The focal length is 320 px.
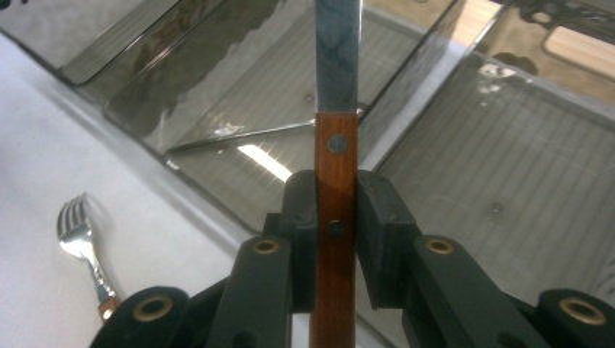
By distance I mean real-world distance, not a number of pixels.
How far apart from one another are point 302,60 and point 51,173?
259 mm

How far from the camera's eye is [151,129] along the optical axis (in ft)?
0.877

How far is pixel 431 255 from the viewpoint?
64mm

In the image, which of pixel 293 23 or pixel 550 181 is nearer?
pixel 550 181

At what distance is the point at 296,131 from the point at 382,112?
8.4cm

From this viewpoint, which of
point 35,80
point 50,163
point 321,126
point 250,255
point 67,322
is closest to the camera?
point 250,255

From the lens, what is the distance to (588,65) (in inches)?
9.62

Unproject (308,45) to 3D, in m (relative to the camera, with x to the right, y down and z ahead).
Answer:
(0.001, -0.131, 0.321)

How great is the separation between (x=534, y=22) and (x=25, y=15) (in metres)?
0.452

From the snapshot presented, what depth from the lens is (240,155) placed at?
0.276 m

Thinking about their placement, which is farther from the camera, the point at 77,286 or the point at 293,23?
the point at 293,23

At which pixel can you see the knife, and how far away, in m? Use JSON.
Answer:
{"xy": [337, 167], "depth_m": 0.085}

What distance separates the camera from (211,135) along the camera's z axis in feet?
0.943

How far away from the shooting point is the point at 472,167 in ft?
0.824

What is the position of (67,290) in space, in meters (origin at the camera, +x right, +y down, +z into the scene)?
(-0.186, 0.091, 0.242)

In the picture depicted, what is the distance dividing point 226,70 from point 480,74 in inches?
9.21

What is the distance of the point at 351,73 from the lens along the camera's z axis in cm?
8.8

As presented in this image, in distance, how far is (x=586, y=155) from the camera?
247mm
